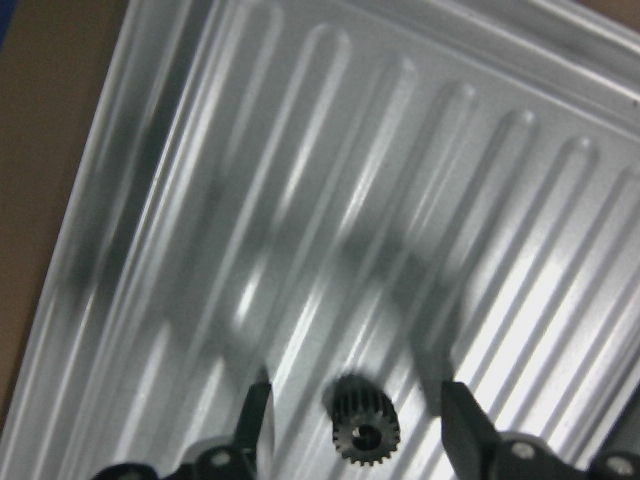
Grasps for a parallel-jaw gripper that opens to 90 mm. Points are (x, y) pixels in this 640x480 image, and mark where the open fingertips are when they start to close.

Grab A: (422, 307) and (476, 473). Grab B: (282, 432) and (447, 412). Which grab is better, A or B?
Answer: B

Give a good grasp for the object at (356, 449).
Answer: [[301, 431], [427, 409]]

